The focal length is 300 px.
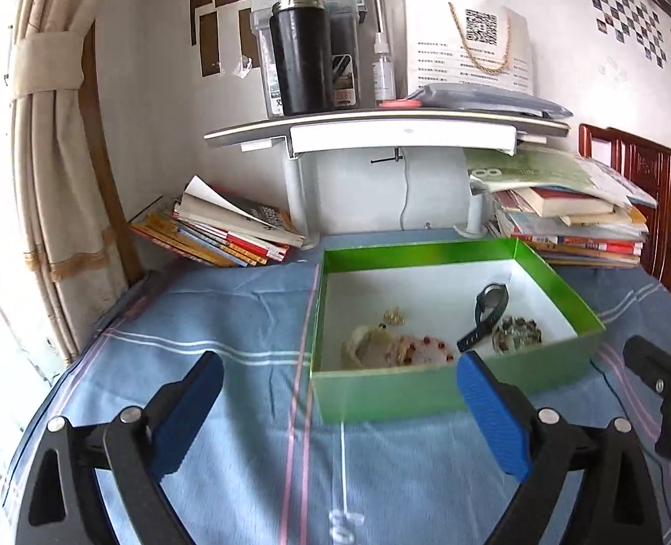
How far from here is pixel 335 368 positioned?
10.70 inches

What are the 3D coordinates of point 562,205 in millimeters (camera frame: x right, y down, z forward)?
(319, -94, 329)

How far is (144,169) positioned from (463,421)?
676mm

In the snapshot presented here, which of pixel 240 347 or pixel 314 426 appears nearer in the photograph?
pixel 314 426

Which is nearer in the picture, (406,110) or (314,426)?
(314,426)

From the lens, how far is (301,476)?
0.202 meters

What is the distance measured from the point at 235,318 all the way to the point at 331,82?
33.4 centimetres

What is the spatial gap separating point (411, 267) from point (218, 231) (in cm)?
31.5

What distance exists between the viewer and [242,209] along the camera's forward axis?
1.726ft

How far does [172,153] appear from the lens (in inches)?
21.84

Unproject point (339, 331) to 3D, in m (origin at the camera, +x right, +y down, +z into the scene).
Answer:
(0.005, 0.065, 0.328)

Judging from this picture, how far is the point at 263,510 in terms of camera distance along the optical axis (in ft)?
0.569

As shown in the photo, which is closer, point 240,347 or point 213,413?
point 213,413

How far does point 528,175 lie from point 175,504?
20.89 inches

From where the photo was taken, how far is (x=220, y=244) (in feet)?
1.597

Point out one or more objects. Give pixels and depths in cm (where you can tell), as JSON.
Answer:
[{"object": "cream watch", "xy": [363, 343], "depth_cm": 28.9}, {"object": "curtain", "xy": [50, 179]}, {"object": "white shelf", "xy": [388, 130], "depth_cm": 27.4}, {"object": "black flask", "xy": [302, 56], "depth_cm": 28.4}, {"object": "brown bead bracelet", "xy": [518, 333]}, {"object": "small gold trinket", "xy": [394, 316], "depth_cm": 35.8}]

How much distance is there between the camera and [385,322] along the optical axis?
0.360 m

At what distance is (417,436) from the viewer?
225 mm
